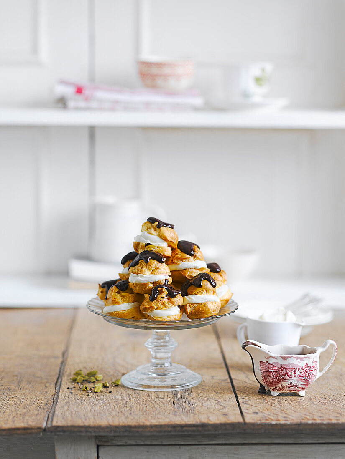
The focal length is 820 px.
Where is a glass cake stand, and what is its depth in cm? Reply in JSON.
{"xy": [161, 349], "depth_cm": 133.0}
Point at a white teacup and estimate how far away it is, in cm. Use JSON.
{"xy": [269, 331], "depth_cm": 136.4}
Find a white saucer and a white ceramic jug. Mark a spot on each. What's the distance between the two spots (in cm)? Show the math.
White saucer: pixel (251, 104), depth ≈ 174.7 cm
White ceramic jug: pixel (287, 366), depth ≈ 123.8 cm
Offset in the image plane ≈ 47.3 cm
Depth offset = 174.7 − 123.8 = 50.9 cm
Distance = √(offset in the image plane² + depth offset²) = √(47.3² + 50.9²) = 69.5 cm
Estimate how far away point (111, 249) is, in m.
1.840
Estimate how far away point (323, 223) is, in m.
1.976
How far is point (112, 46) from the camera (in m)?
1.907
